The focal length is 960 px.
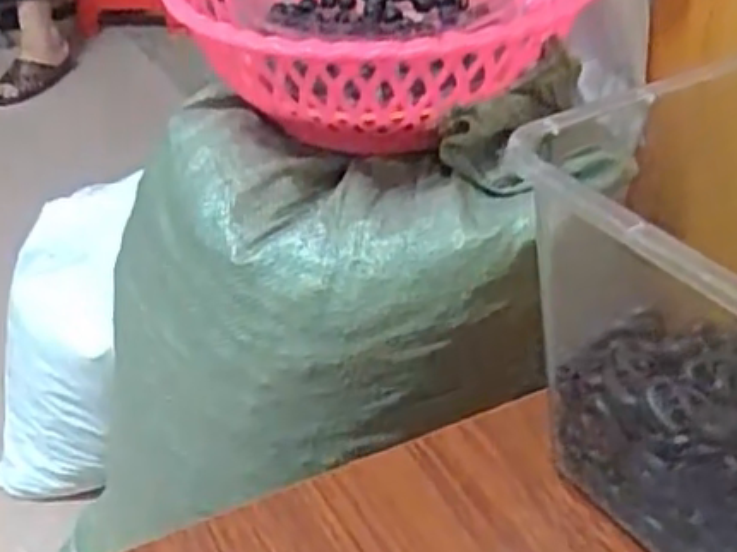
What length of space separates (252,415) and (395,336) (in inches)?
4.83

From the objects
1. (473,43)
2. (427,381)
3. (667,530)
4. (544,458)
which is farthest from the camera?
(427,381)

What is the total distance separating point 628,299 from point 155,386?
39.6 centimetres

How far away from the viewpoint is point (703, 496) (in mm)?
319

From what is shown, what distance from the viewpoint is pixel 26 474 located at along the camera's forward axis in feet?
3.554

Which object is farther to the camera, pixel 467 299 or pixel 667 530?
pixel 467 299

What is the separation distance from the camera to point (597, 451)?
36.7cm

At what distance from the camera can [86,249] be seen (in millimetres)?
1022

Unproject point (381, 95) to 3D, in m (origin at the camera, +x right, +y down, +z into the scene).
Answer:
(0.008, -0.115, 0.621)

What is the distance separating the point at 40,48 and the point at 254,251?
1.693m

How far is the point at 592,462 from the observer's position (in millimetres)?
374

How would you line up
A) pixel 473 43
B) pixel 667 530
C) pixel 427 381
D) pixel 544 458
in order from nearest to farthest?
pixel 667 530 < pixel 544 458 < pixel 473 43 < pixel 427 381

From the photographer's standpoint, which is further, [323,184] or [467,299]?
[323,184]

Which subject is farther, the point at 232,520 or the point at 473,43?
the point at 473,43

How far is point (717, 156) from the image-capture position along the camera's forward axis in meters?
0.806

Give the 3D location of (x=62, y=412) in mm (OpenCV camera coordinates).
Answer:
(-326, 145, 1001)

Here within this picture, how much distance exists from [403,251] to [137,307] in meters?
0.226

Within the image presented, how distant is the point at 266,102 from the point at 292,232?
0.098 meters

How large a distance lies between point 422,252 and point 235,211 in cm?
13.1

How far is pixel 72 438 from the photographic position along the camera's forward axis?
102.2 cm

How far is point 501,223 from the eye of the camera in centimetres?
61.0

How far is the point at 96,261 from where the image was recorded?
1.020 m

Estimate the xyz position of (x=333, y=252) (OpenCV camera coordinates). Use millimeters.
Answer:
(-23, -15, 619)
